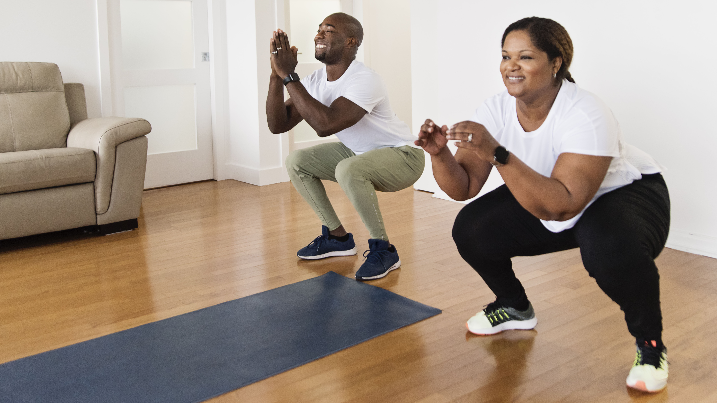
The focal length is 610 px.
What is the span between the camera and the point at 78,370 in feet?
5.81

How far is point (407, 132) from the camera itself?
2.74 m

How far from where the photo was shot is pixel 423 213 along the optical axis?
3.63 meters

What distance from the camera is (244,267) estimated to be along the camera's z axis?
2.72 metres

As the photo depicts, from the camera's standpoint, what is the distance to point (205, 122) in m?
4.76

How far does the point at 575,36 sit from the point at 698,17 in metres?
0.60

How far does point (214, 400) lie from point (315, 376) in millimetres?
283

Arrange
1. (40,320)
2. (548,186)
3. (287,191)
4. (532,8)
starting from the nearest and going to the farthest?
(548,186) → (40,320) → (532,8) → (287,191)

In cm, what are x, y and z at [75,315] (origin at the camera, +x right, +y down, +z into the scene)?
(-101, 41, 220)

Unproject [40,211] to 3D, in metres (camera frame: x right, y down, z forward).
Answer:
(-1.58, 0.05, 3.04)

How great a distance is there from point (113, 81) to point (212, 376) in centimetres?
305

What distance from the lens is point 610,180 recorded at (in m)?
1.64

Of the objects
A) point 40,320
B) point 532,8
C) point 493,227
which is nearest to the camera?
point 493,227

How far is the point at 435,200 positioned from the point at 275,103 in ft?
5.18

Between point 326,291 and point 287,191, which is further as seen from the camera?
point 287,191

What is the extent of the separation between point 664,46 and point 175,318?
2.38 m

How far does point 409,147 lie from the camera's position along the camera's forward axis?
105 inches

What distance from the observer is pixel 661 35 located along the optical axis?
2.77 meters

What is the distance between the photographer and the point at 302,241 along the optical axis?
10.2 feet

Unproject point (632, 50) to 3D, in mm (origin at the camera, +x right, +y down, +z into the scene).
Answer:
(1285, -709, 2881)

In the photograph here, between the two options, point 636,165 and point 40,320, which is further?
point 40,320

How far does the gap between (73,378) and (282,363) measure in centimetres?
58

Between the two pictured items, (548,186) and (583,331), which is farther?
(583,331)
